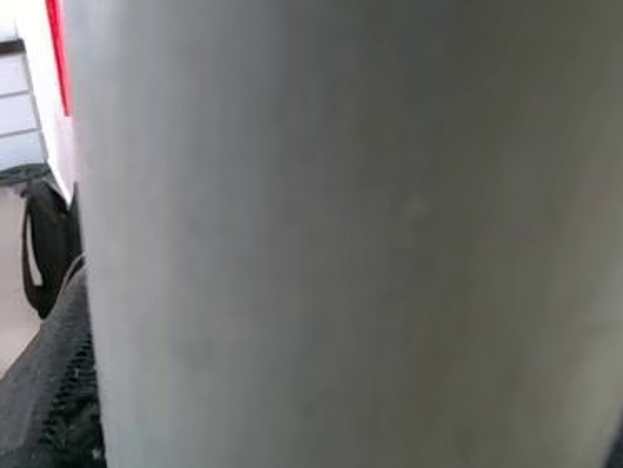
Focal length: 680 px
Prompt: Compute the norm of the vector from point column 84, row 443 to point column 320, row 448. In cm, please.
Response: 2.2

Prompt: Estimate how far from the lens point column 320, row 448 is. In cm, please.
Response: 5.8

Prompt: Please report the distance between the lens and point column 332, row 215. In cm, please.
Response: 4.9

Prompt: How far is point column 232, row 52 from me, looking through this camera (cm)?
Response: 4.5

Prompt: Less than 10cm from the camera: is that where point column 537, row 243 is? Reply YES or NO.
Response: YES

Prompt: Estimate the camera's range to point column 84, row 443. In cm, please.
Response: 6.2

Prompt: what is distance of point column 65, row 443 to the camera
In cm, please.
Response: 6.1

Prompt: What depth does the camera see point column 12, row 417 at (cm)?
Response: 6.1

